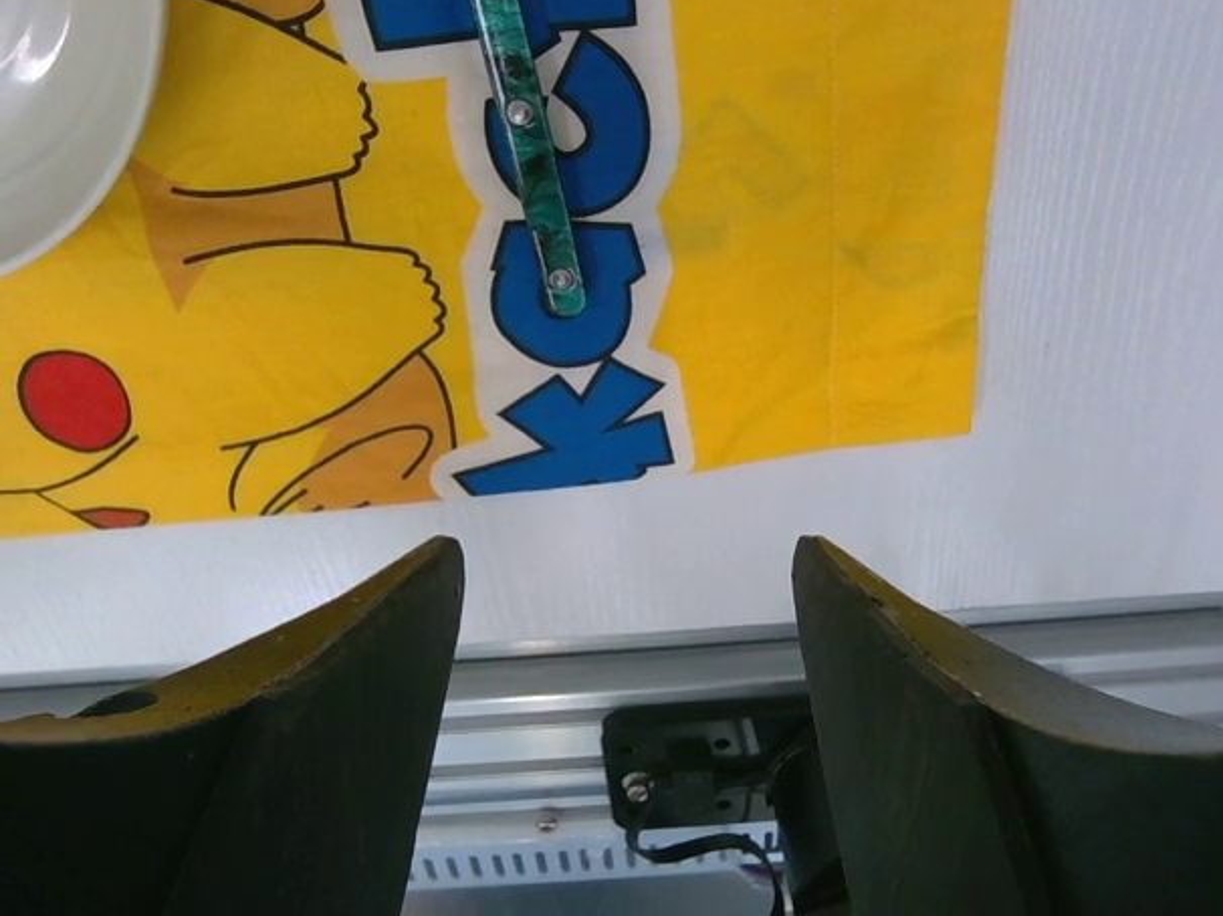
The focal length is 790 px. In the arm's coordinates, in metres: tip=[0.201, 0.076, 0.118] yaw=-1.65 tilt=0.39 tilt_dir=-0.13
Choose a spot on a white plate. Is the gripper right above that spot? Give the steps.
White plate: at (83, 9)
Spot straight below the gripper: (622, 342)
Offset right in the image ≈ -0.130 m
Offset up in the image ≈ 0.090 m
Image right, in the arm's axes = (cos(yaw), sin(yaw)) = (cos(-1.65), sin(-1.65)) = (-0.079, -0.997)
Image up, in the arm's axes = (-sin(yaw), cos(yaw)) = (0.997, -0.079)
Move = offset right × image right + offset up × image up = -0.130 × (-0.079, -0.997) + 0.090 × (0.997, -0.079) = (0.100, 0.122) m
Goal = tip + move = (0.201, 0.076) + (0.100, 0.122) = (0.301, 0.198) m
Length of the move = √(0.100² + 0.122²) = 0.158 m
Lined up (within 0.02 m)? 0.158 ≥ 0.02, so no
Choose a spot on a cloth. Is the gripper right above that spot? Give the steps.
Cloth: at (293, 321)
Spot straight below the gripper: (622, 342)
Offset right in the image ≈ -0.099 m
Offset up in the image ≈ 0.007 m
Image right, in the arm's axes = (cos(yaw), sin(yaw)) = (cos(-1.65), sin(-1.65)) = (-0.079, -0.997)
Image up, in the arm's axes = (-sin(yaw), cos(yaw)) = (0.997, -0.079)
Move = offset right × image right + offset up × image up = -0.099 × (-0.079, -0.997) + 0.007 × (0.997, -0.079) = (0.015, 0.098) m
Goal = tip + move = (0.201, 0.076) + (0.015, 0.098) = (0.216, 0.174) m
Length of the move = √(0.015² + 0.098²) = 0.099 m
Lined up (within 0.02 m)? 0.099 ≥ 0.02, so no
